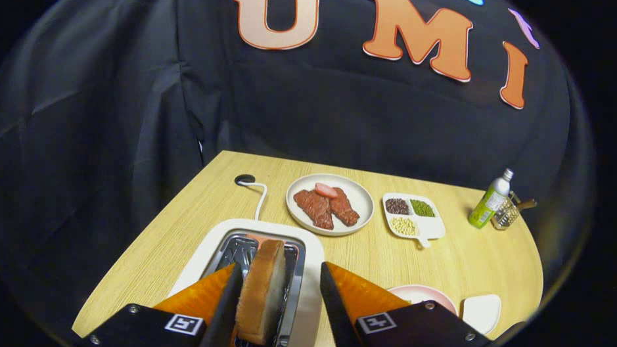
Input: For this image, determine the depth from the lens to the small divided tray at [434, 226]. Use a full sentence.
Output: The distance between the lens and the small divided tray at [434, 226] is 43.8 centimeters.
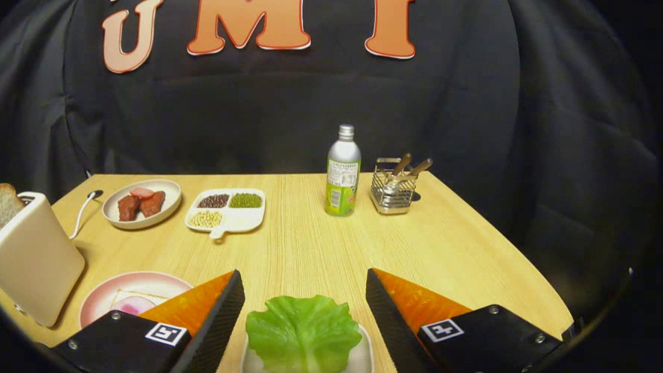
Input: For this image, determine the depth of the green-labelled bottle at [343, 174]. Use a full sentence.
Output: The distance between the lens and the green-labelled bottle at [343, 174] is 43.5 centimeters.
